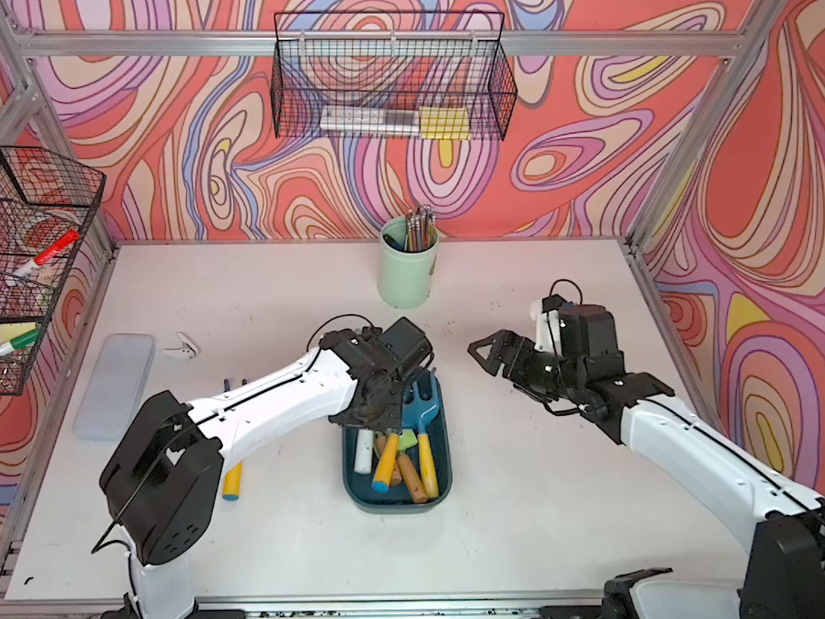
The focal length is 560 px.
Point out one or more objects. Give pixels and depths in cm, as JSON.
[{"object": "yellow item in basket", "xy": [453, 117], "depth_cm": 92.6}, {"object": "aluminium frame post", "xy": [700, 139], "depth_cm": 104.9}, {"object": "pens in cup", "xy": [419, 230], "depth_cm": 102.9}, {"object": "black wire back basket", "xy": [395, 74], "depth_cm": 98.9}, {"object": "clear box in basket", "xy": [354, 122], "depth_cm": 83.8}, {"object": "mint green pen cup", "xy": [408, 245], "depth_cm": 106.0}]
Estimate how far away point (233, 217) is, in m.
1.218
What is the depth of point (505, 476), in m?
0.896
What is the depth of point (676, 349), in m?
1.107
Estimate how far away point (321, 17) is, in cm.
90.9
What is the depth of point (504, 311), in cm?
111.8
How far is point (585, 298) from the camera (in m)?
1.124
